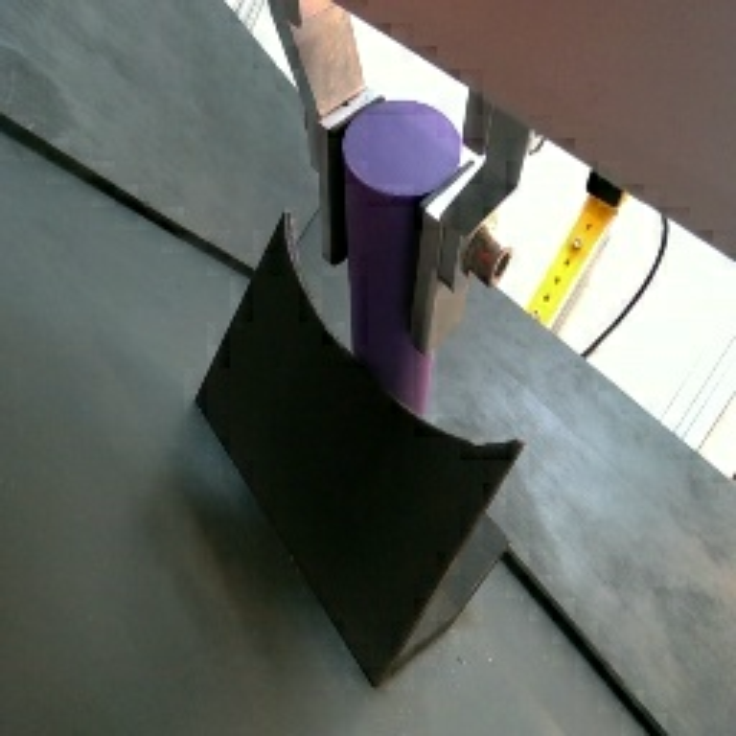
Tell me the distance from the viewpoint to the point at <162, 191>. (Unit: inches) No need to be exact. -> around 15 in
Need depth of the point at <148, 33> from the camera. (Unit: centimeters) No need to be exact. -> around 37 cm
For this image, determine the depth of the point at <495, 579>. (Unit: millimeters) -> around 303 mm
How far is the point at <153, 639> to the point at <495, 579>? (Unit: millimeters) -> around 251 mm
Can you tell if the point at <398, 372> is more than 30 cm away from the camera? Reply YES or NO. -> NO
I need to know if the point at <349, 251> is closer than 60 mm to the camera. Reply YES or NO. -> NO
